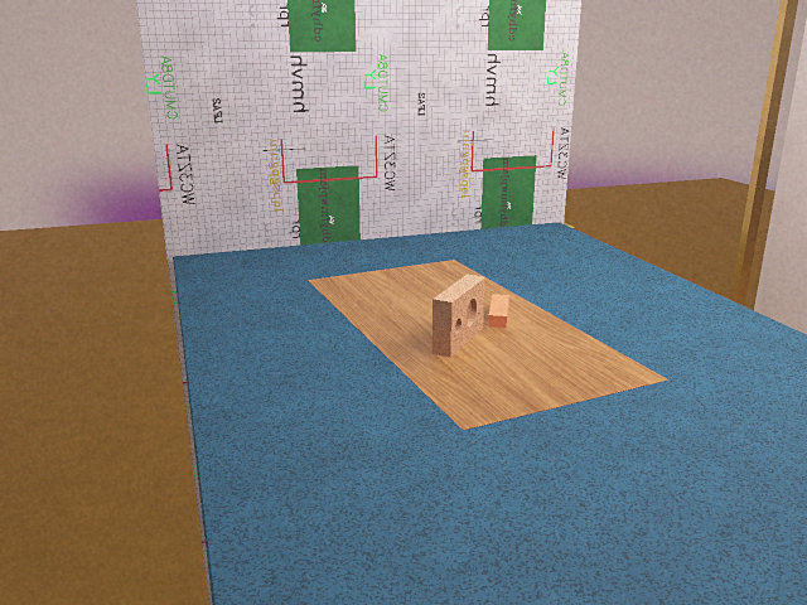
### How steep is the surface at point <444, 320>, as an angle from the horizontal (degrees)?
90

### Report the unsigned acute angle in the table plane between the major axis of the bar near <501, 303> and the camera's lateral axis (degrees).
80

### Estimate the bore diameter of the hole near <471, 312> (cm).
4

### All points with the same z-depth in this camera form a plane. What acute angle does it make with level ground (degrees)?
70

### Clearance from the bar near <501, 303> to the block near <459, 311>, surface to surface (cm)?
1

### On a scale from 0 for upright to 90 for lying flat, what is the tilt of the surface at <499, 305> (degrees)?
89

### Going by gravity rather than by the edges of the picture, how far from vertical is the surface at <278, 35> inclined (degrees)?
0

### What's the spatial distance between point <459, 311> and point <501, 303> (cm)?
15

